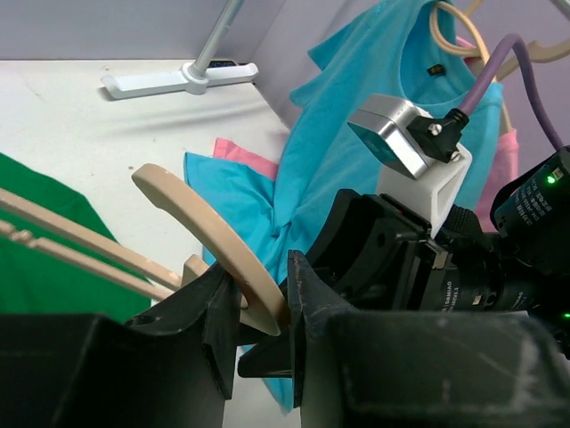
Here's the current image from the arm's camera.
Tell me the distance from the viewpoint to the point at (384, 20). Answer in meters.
0.509 meters
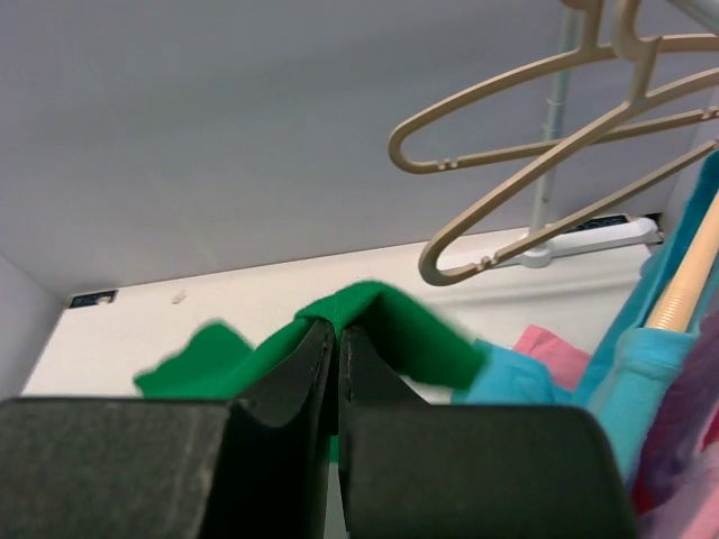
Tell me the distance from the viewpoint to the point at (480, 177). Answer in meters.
0.701 meters
